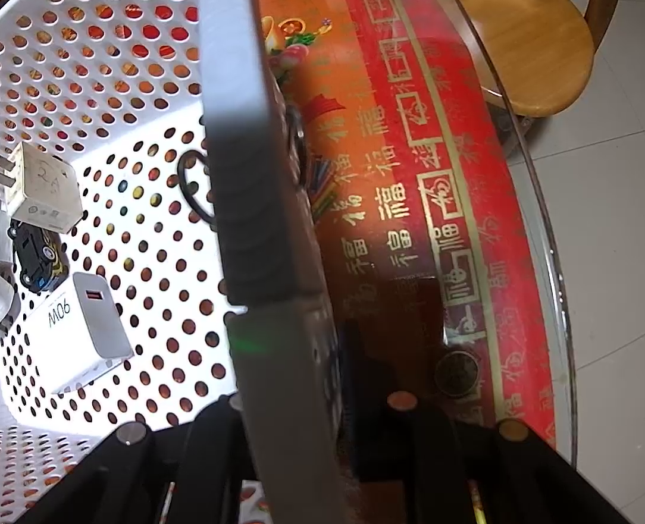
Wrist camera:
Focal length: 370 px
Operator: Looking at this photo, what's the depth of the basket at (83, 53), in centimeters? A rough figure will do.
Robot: Roughly 13 centimeters.
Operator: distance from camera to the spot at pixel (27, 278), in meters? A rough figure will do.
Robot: It's about 0.18 meters away.
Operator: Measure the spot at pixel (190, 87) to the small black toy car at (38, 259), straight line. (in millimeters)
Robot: Just about 139 millimeters.
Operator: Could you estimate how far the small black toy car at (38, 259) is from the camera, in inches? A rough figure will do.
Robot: Its depth is about 7 inches.
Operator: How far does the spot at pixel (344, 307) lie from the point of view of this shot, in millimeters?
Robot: It's about 170 millimeters away.
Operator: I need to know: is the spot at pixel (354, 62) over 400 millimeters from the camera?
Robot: no
